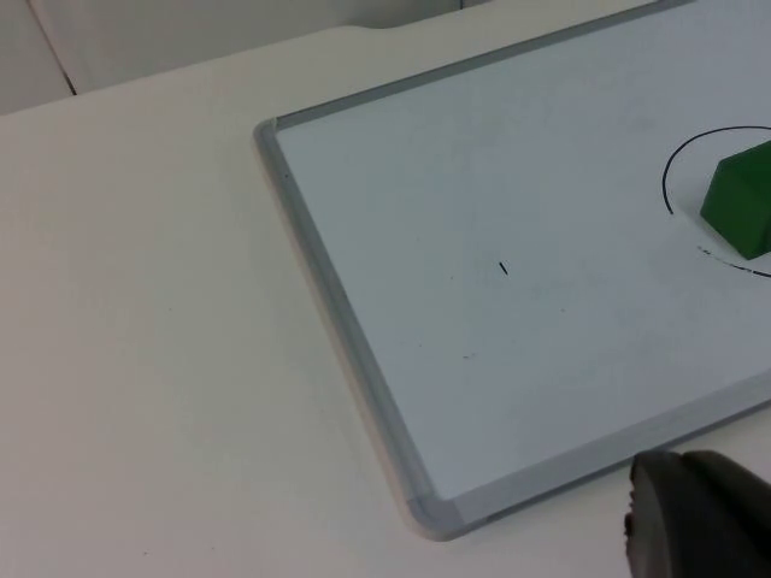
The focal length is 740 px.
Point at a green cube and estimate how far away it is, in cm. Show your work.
Pixel: (737, 204)
Endpoints: (736, 155), (736, 248)
Apparent size = 248 - 155 = 93 px
Actual size: about 6.1 cm
Depth = focal length * actual size / apparent size = 740 * 6.1 / 93 = 48.5 cm
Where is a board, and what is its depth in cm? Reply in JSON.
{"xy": [542, 312], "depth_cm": 47.9}
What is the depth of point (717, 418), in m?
0.422
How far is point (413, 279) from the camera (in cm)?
50.9
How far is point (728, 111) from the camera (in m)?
0.590
